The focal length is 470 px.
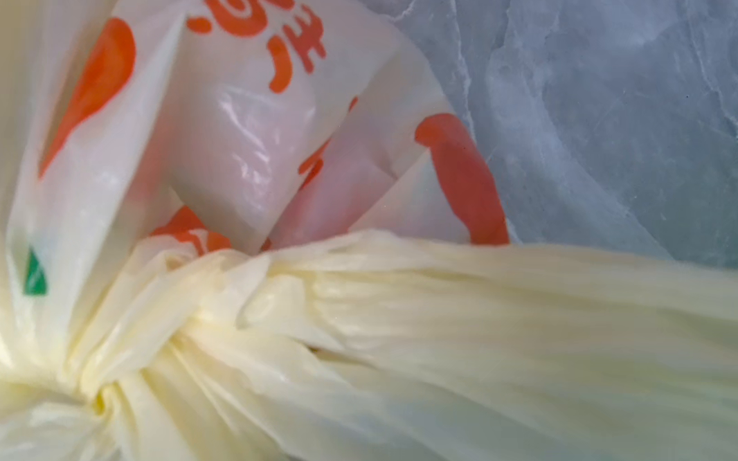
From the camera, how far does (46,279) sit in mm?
70

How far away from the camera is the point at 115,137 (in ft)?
0.25

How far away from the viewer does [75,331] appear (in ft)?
0.23

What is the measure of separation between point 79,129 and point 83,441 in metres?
0.05

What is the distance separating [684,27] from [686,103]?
0.04m

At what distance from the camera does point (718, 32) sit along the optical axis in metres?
0.32

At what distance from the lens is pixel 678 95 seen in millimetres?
304

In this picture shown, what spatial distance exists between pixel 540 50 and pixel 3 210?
0.891 feet

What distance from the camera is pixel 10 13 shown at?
0.09m

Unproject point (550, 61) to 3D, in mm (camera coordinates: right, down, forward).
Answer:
(93, -83, 282)

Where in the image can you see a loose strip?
(643, 363)

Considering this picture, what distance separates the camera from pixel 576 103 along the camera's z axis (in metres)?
0.28

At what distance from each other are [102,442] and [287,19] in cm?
8.9

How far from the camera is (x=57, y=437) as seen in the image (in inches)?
2.87

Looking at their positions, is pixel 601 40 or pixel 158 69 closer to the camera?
pixel 158 69

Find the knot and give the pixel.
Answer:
[140,363]

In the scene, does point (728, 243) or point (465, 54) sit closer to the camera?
point (465, 54)

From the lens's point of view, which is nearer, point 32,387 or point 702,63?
point 32,387

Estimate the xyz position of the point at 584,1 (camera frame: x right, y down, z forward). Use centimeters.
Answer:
(11.4, -11.6, 29.5)
